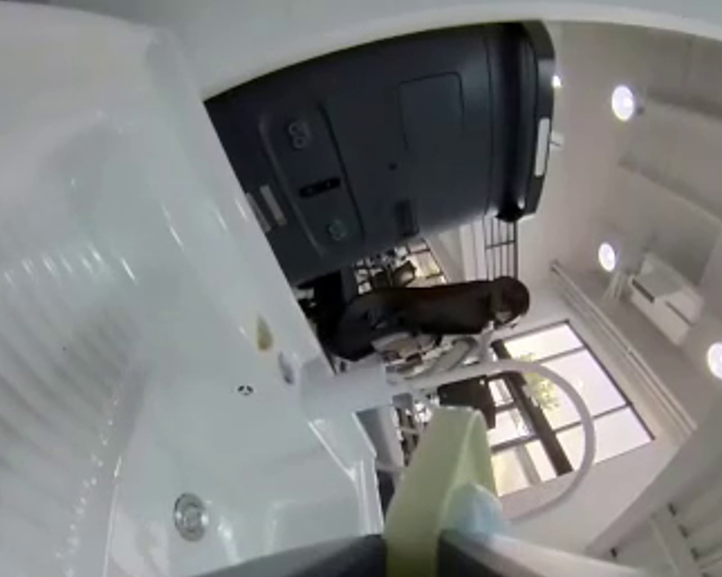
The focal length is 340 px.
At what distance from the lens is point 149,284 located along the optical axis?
0.272 meters

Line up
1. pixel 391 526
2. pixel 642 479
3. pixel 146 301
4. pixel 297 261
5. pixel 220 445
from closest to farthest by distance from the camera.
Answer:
pixel 391 526 → pixel 146 301 → pixel 220 445 → pixel 297 261 → pixel 642 479

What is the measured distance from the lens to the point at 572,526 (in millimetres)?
3332

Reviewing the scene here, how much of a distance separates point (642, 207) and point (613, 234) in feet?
2.849

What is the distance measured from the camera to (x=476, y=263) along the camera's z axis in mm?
6414

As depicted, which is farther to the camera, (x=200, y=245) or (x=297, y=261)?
(x=297, y=261)

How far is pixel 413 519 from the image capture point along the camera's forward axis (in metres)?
0.091

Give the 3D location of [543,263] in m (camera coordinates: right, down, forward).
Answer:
(3.737, -0.645, 6.533)

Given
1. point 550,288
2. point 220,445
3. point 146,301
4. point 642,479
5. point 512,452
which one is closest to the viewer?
point 146,301

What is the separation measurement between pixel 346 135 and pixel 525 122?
35.0cm

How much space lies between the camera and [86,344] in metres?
0.251

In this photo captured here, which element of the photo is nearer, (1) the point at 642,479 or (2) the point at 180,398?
(2) the point at 180,398

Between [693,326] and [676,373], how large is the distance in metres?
0.804

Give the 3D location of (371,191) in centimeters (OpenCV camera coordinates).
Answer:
(1.9, -20.4, 72.8)

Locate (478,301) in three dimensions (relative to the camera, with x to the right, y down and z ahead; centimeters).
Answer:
(43.1, 3.9, 120.9)

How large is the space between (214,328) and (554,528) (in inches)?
207.03

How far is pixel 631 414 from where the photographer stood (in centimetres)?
432.5

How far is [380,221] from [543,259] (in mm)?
6784

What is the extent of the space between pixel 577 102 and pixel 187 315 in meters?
6.427

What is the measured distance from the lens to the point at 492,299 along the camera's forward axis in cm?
120.9

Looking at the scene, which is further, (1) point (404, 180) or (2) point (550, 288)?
(2) point (550, 288)

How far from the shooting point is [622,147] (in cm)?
488.6

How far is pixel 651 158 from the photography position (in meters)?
4.328
